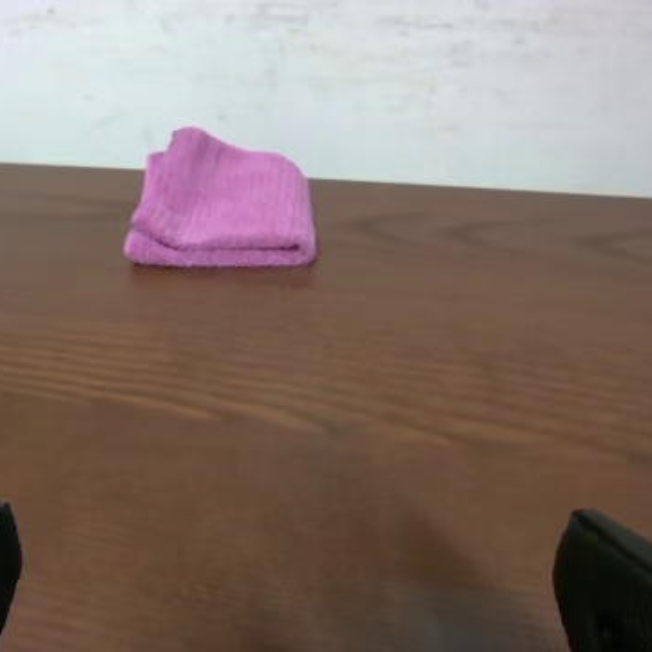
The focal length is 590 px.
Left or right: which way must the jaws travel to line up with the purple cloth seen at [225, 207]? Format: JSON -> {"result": "left"}
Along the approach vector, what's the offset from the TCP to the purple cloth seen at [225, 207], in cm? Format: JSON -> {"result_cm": 41.7}
